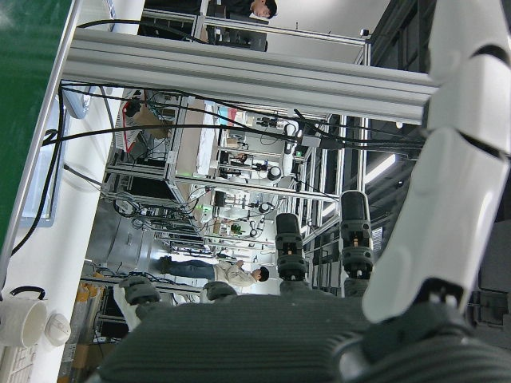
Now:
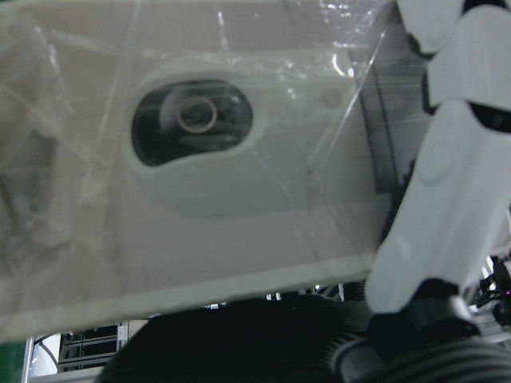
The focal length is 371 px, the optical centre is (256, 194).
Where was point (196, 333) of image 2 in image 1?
out of view
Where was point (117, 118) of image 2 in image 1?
out of view
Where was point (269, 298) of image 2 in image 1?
out of view
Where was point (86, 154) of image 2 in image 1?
out of view
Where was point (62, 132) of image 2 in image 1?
out of view
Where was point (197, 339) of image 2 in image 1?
out of view
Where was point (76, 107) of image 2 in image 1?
out of view
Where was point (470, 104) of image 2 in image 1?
moved
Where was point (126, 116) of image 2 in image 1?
out of view
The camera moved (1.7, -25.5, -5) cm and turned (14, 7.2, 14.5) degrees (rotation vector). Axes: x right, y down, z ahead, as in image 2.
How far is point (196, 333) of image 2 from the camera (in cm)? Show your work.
Same point in image 1: out of view, so can't triangulate
Depth ≈ 17.6 cm
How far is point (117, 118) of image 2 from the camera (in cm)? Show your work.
Same point in image 1: out of view, so can't triangulate
Depth ≈ 16.5 cm
